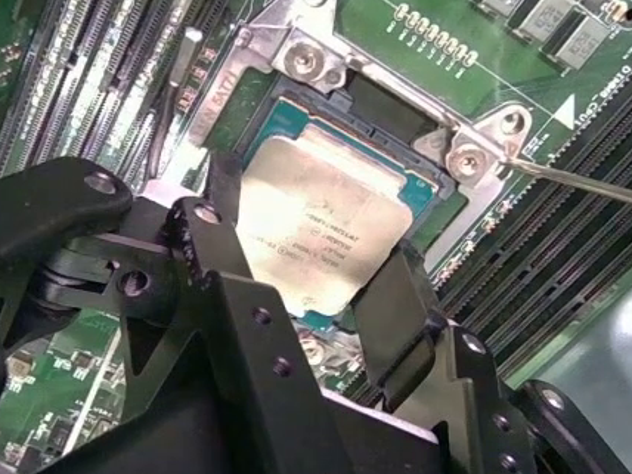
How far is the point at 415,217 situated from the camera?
153mm

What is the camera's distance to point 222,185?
0.423ft

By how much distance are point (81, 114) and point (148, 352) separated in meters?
0.065

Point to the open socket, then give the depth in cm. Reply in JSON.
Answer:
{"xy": [392, 112], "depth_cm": 14.3}

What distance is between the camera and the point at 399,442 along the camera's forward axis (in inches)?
3.43

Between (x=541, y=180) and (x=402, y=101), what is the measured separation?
0.141ft

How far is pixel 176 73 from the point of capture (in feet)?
0.446

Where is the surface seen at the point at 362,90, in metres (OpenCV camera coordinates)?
(0.011, -0.034, 0.140)

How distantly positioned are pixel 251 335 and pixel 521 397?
0.061 meters

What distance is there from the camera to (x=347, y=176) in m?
0.141

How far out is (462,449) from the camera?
0.086 metres

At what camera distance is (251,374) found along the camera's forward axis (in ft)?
0.240

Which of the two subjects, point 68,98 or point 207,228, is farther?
point 68,98

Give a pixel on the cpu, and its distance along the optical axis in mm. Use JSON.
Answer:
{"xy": [310, 223], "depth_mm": 146}

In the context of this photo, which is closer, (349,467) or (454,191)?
(349,467)

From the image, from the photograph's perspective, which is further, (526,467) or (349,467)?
(526,467)

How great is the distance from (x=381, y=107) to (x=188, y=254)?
65mm

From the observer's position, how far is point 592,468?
0.325ft

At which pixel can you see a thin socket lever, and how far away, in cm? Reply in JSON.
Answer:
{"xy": [628, 194], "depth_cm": 15.3}

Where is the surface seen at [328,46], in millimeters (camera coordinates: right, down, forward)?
(3, -43, 134)
